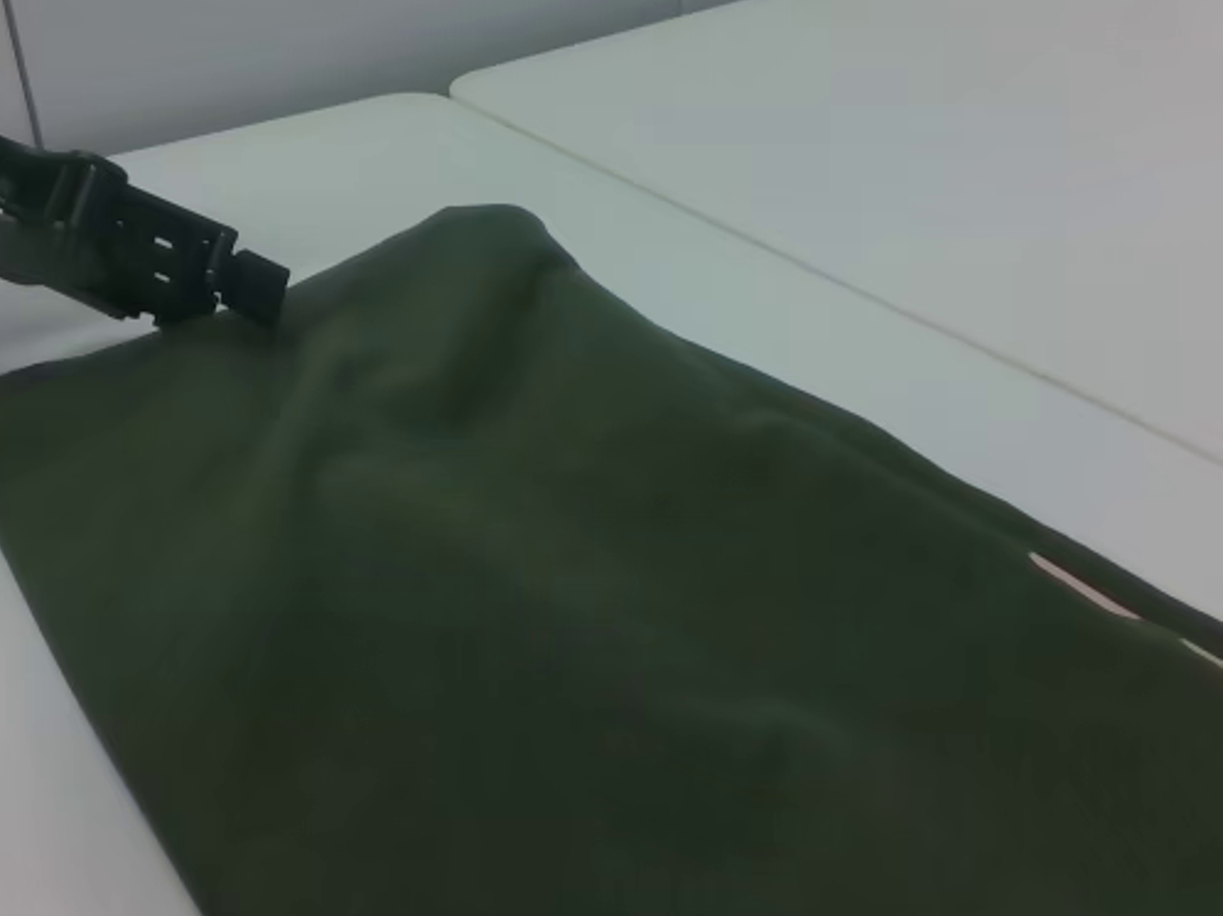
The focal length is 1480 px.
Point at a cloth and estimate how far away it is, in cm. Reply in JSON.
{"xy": [489, 627], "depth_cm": 37.1}
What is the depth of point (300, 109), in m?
0.795
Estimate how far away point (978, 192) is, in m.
0.603
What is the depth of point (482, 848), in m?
0.310
